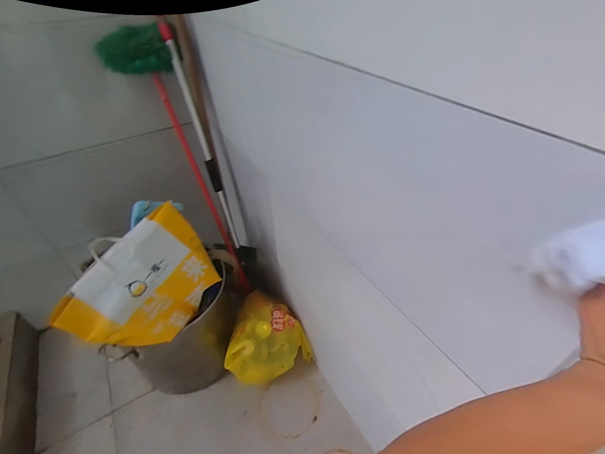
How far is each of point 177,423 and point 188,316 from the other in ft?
1.56

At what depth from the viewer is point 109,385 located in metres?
1.25

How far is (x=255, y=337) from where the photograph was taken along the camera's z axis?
109.7 centimetres

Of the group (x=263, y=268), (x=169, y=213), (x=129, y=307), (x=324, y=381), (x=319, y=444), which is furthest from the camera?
(x=263, y=268)

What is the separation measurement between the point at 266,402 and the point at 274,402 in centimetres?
3.1

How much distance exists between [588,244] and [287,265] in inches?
37.78

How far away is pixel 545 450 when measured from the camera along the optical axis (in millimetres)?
228

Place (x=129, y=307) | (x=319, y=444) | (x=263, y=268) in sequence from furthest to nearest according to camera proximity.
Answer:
(x=263, y=268) > (x=319, y=444) > (x=129, y=307)

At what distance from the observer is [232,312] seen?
132.4cm

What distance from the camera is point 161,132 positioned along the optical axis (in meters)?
2.01

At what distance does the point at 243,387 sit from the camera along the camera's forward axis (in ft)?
4.00

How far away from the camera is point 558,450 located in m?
0.23

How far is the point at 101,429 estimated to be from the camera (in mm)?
1170

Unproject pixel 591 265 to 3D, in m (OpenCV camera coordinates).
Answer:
(0.224, 0.030, 0.240)

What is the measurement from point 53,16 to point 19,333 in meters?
1.16

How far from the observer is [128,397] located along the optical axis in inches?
49.74

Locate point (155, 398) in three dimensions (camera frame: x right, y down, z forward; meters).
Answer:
(-0.580, 0.678, 1.224)

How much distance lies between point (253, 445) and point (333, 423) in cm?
29.7

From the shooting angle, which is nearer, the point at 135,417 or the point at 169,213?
the point at 169,213

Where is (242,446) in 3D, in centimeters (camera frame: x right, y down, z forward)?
(-21.4, 78.1, 110.1)

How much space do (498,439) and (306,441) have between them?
1.06 m

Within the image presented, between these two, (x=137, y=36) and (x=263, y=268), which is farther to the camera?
(x=263, y=268)

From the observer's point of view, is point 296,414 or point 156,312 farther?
point 296,414
